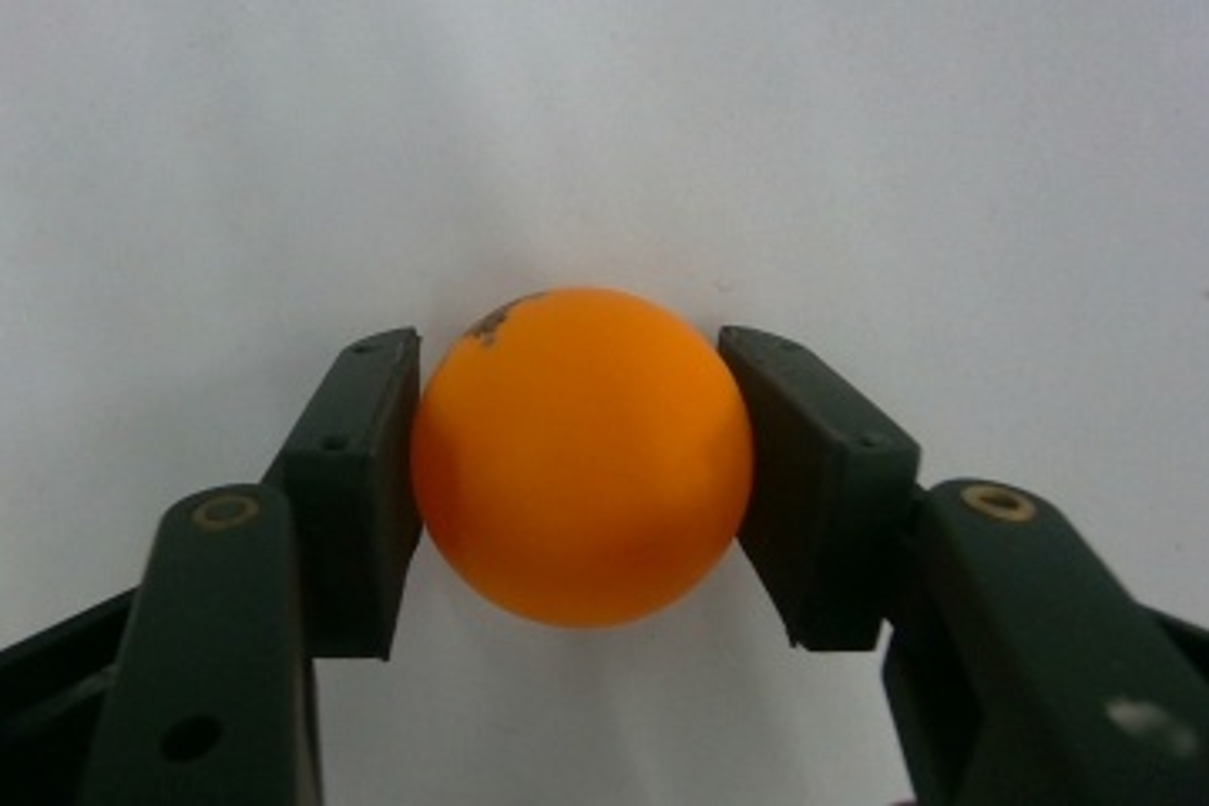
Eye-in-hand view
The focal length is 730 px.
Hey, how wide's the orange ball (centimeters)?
3.9 centimetres
